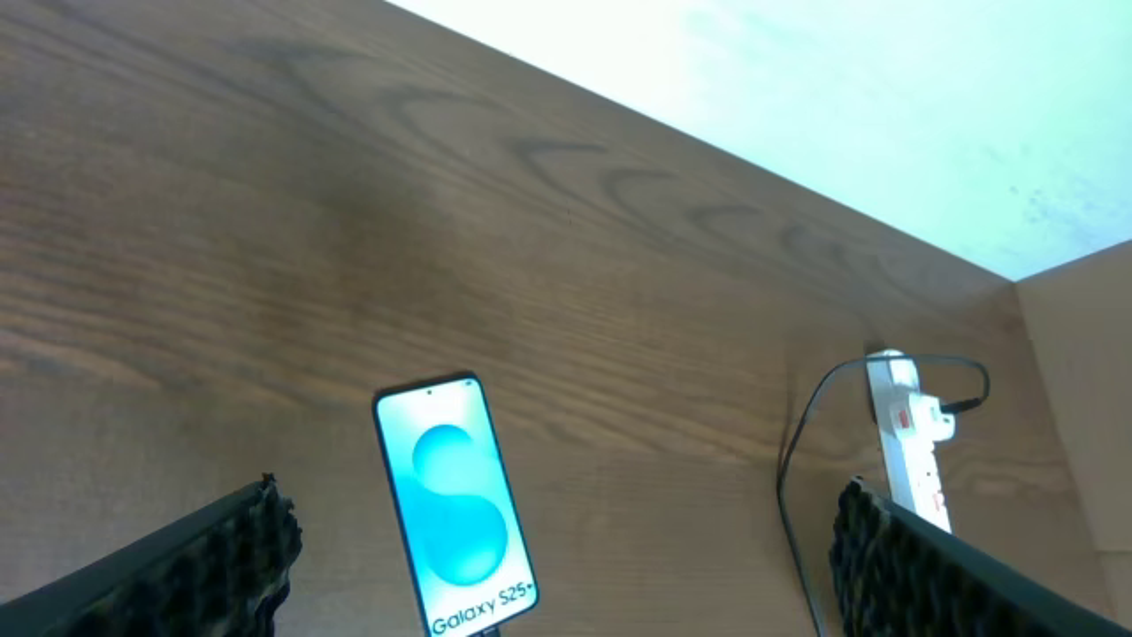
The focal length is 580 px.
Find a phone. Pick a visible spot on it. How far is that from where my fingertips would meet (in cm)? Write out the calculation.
Where the fingertips would meet: pixel (564, 522), depth ~ 9.5 cm
Phone: pixel (462, 531), depth ~ 36.6 cm
Forward = object depth - fingertip depth = 36.6 - 9.5 = 27.1 cm
Right of the fingertips ~ -6.8 cm
Down from the fingertips ~ 10.2 cm
Total distance = sqrt(forward**2 + right**2 + down**2) = sqrt(27.1**2 + (-6.8)**2 + 10.2**2) = 29.7 cm
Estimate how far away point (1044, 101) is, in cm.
58.4
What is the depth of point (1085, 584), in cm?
73.3
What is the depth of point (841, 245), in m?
0.71
